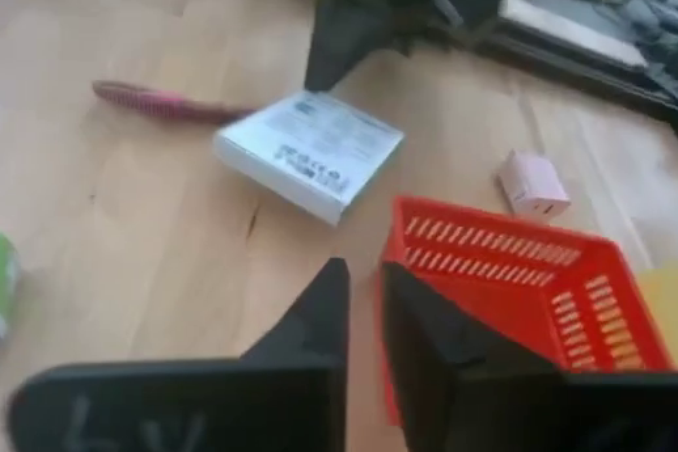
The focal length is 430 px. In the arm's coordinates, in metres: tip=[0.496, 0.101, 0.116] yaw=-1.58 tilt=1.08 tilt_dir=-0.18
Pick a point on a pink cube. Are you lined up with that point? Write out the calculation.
Pink cube: pixel (537, 197)
Spot straight below the gripper: (272, 419)
Gap right in the picture ~ 0.179 m
Gap up in the picture ~ 0.161 m
Picture right, in the arm's axes = (cos(yaw), sin(yaw)) = (cos(-1.58), sin(-1.58)) = (-0.009, -1.000)
Picture up, in the arm's axes = (-sin(yaw), cos(yaw)) = (1.000, -0.009)
Move = gap right * picture right + gap up * picture up = 0.179 * (-0.009, -1.000) + 0.161 * (1.000, -0.009) = (0.159, -0.180) m
Target = tip + move = (0.496, 0.101) + (0.159, -0.180) = (0.655, -0.079) m
Length of the move = sqrt(0.159**2 + (-0.180)**2) = 0.240 m
Lined up (within 0.02 m)? 0.240 >= 0.02, so no
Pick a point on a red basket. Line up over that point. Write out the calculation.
Red basket: pixel (537, 278)
Spot straight below the gripper: (272, 419)
Gap right in the picture ~ 0.162 m
Gap up in the picture ~ 0.094 m
Picture right, in the arm's axes = (cos(yaw), sin(yaw)) = (cos(-1.58), sin(-1.58)) = (-0.009, -1.000)
Picture up, in the arm's axes = (-sin(yaw), cos(yaw)) = (1.000, -0.009)
Move = gap right * picture right + gap up * picture up = 0.162 * (-0.009, -1.000) + 0.094 * (1.000, -0.009) = (0.093, -0.163) m
Target = tip + move = (0.496, 0.101) + (0.093, -0.163) = (0.589, -0.062) m
Length of the move = sqrt(0.093**2 + (-0.163)**2) = 0.188 m
Lined up before moving (within 0.02 m)? 0.188 >= 0.02, so no
